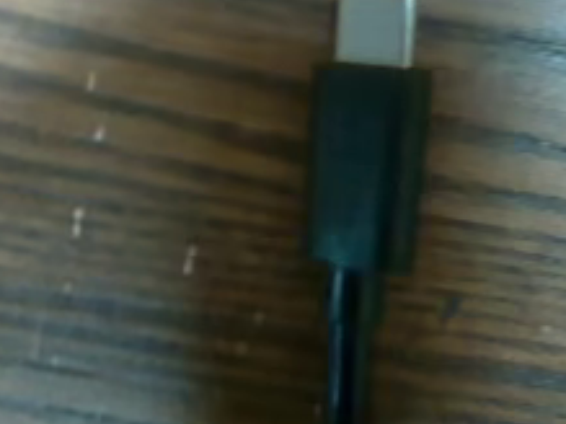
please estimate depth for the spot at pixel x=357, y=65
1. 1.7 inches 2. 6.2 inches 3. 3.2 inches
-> 3
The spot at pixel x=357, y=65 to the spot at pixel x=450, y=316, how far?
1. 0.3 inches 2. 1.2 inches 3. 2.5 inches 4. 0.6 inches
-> 2
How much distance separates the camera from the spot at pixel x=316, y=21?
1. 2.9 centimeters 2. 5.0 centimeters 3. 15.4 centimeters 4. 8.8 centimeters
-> 4
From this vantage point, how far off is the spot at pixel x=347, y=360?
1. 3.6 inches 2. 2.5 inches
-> 1
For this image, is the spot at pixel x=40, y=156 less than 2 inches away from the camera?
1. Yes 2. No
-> 2
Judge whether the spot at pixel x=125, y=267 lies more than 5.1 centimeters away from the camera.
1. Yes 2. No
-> 1
